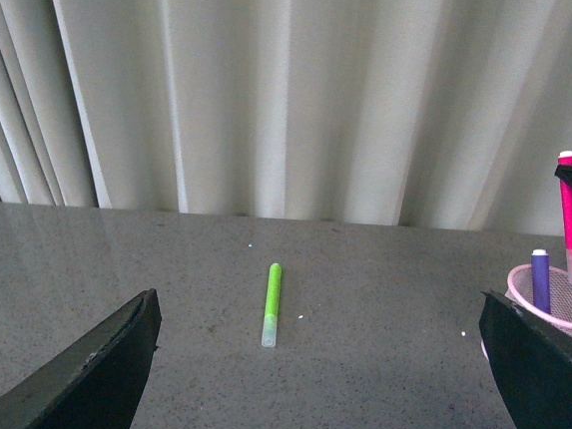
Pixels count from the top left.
What is the distance between the camera and pixel column 30, row 327? I need it in mm. Leave out the unit.
=> 438
What depth would a depth sensor at the camera report for pixel column 47, row 294? I need it in mm. Leave out the unit.
=> 486
how far away is pixel column 143, row 56 from the camera in this shot
I need it in mm. Leave out the unit.
=> 569
camera to pixel column 531, row 31 longer than camera to pixel column 65, row 408?
=> yes
So how far away from us is pixel column 112, row 113 in this picture? I need it in mm. Leave out the unit.
=> 586
From the camera, how far is pixel column 302, row 5? I need it in mm. Leave out the unit.
=> 500
